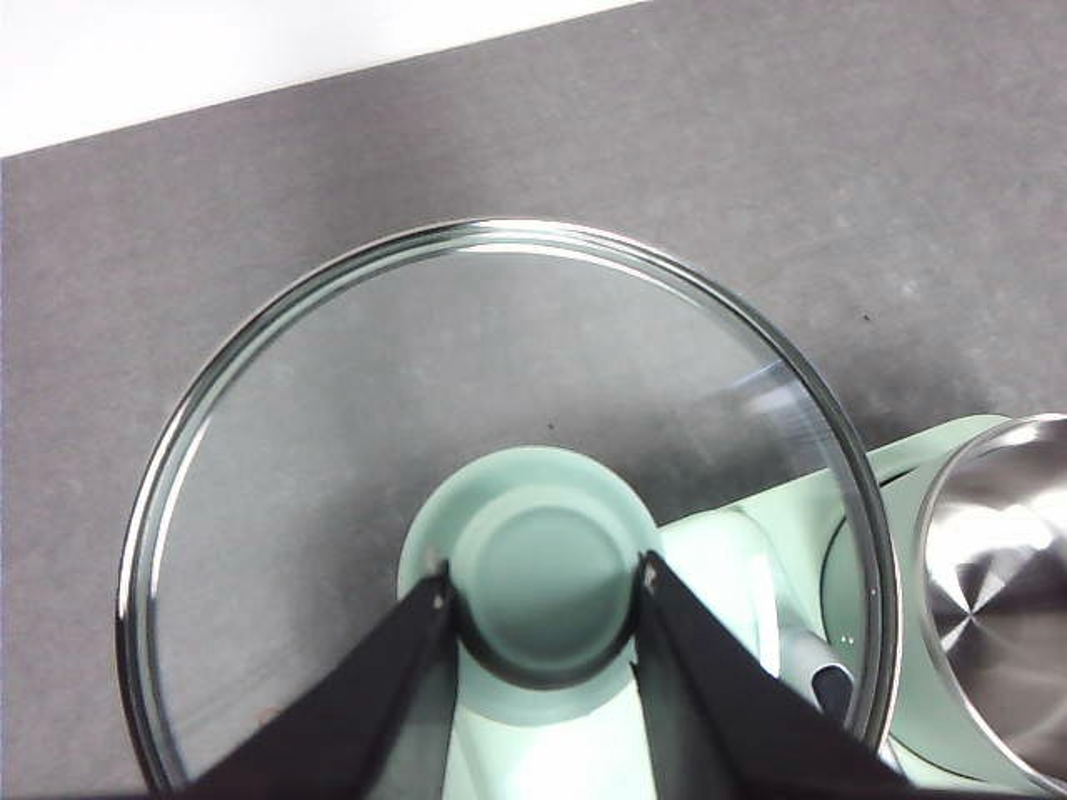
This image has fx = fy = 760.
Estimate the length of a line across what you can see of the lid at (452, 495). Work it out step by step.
True span ~ 15.4 cm
Opposite edges: (132, 515), (869, 470)
Apparent span = sqrt((869 - 132)**2 + (515 - 470)**2) = 738 px
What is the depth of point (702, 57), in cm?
56.4
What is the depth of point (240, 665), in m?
0.400
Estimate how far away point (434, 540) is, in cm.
12.1
